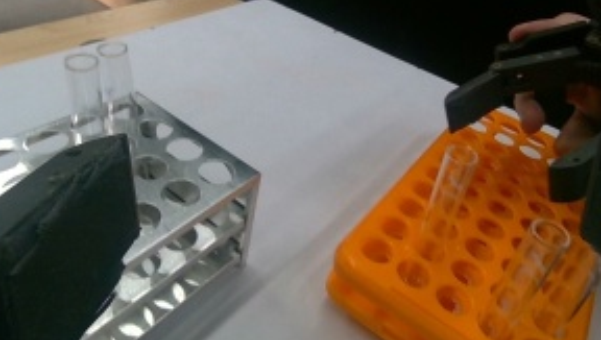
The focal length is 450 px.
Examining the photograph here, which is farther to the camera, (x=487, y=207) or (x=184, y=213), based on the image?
(x=487, y=207)

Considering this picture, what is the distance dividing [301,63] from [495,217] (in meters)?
0.29

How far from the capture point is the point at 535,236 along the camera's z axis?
17.6 centimetres

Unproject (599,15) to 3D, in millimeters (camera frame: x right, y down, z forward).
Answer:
(163, -84, 236)

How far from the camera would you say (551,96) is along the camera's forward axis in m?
0.27

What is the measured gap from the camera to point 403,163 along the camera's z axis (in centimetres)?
39.2

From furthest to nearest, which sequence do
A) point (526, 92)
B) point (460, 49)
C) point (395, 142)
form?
1. point (460, 49)
2. point (395, 142)
3. point (526, 92)

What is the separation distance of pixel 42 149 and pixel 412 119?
33.2cm

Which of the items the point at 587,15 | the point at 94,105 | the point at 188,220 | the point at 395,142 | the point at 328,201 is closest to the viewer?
the point at 188,220

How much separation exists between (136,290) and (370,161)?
0.758 ft

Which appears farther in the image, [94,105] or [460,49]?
[460,49]

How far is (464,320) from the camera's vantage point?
0.724ft

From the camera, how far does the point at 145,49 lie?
0.47 m

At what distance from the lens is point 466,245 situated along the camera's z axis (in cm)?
26.5

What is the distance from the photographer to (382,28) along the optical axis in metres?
1.23

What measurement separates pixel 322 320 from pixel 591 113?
205 millimetres

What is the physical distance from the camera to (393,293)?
226mm

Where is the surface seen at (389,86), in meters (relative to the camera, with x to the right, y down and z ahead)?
(0.099, -0.093, 0.498)

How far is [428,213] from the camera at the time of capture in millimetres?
261

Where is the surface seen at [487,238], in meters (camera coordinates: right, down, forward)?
(0.111, 0.041, 0.268)

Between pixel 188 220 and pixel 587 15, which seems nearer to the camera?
pixel 188 220

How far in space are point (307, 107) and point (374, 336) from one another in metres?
0.23
